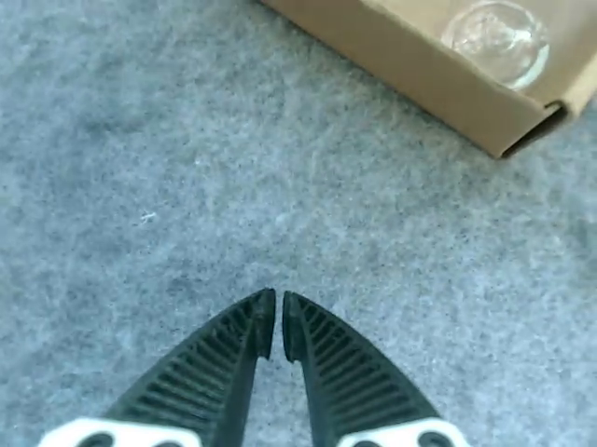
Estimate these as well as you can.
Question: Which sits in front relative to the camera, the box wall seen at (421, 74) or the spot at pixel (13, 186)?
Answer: the box wall seen at (421, 74)

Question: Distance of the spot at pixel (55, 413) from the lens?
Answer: ~5.5 inches

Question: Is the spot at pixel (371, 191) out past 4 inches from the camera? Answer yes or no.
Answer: yes

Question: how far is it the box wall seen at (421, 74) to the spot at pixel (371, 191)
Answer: ~1.6 inches

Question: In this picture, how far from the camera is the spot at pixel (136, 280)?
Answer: ~5.8 inches

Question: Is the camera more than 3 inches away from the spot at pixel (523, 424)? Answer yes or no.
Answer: yes

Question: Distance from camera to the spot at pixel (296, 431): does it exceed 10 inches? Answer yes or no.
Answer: no

